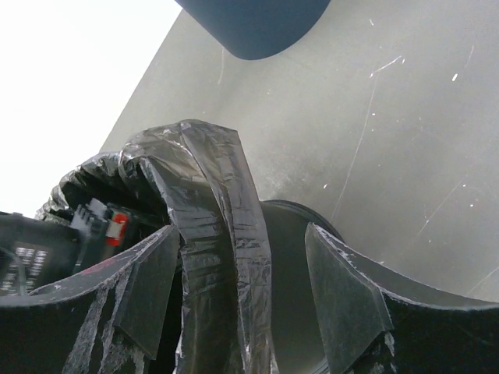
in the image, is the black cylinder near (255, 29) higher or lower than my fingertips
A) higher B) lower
A) higher
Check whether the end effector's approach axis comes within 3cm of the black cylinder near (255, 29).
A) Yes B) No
B) No
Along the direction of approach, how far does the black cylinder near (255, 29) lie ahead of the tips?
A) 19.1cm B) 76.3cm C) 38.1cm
C) 38.1cm
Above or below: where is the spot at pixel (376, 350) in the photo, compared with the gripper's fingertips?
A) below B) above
A) below
